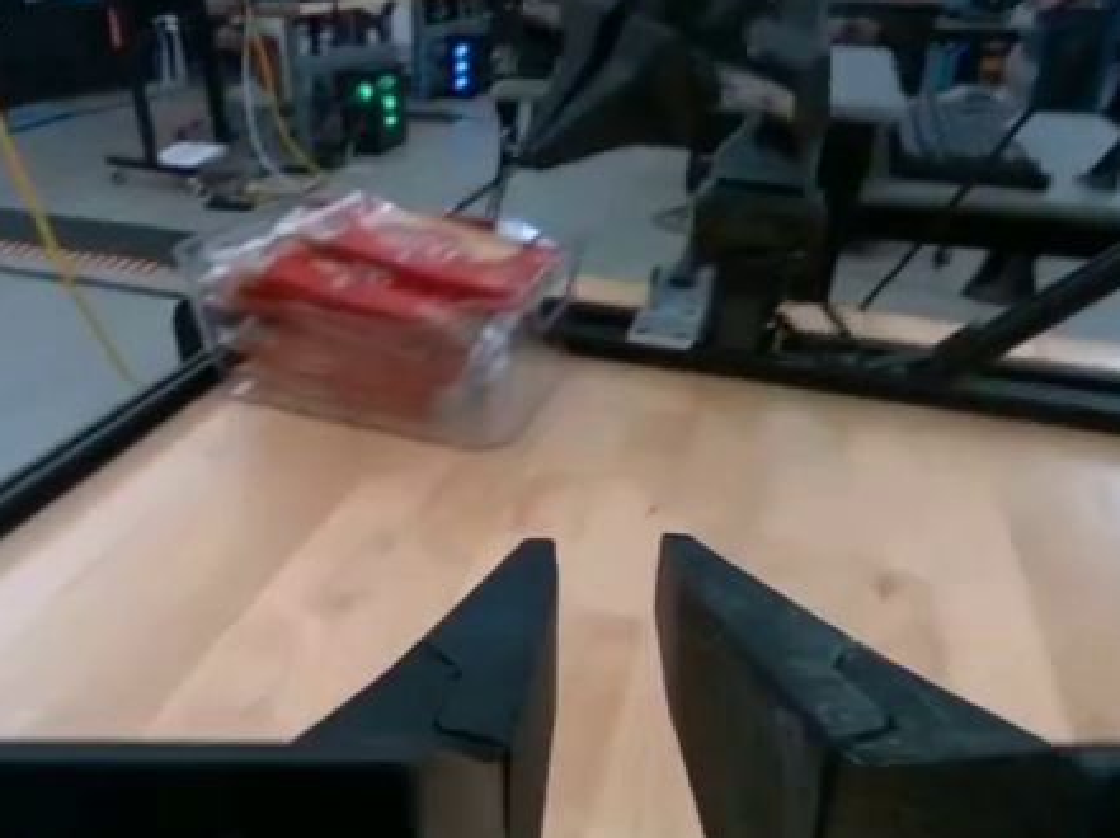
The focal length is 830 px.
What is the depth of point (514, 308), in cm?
52.4
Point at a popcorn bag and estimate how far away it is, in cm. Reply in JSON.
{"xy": [379, 303], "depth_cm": 50.5}
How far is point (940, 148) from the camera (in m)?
0.886
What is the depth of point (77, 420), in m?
2.239
